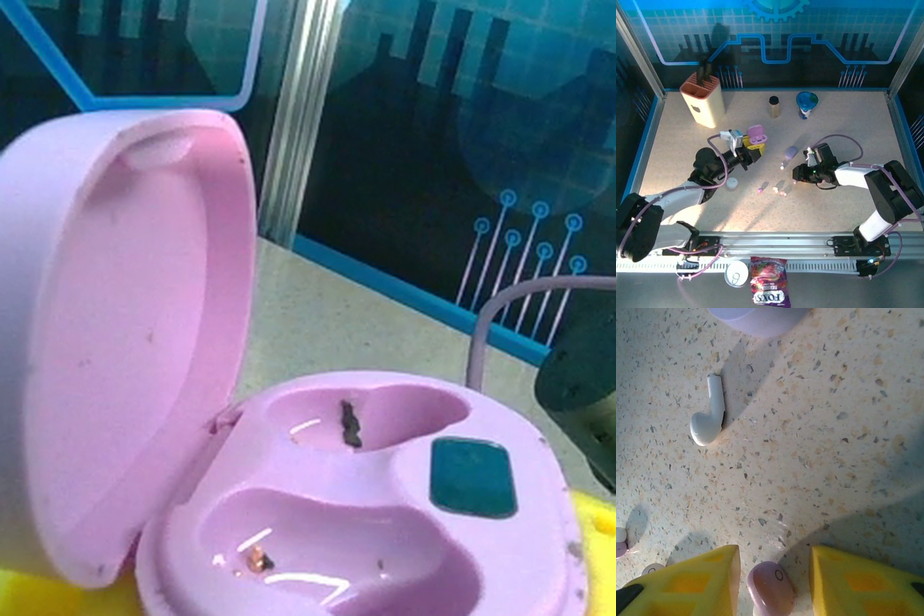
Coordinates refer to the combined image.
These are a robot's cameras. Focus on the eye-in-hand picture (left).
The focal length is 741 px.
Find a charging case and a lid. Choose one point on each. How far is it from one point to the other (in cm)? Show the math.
Charging case: pixel (366, 564), depth ≈ 6.7 cm
Lid: pixel (92, 326), depth ≈ 6.8 cm
Offset across the image ≈ 3.3 cm
Depth offset = 6.8 - 6.7 = 0.1 cm
Straight-line distance = √(offset across the image² + depth offset²) = √(3.3² + 0.1²) = 3.3 cm
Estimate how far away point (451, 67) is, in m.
0.781
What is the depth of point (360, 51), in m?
0.833
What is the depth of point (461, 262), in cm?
82.1
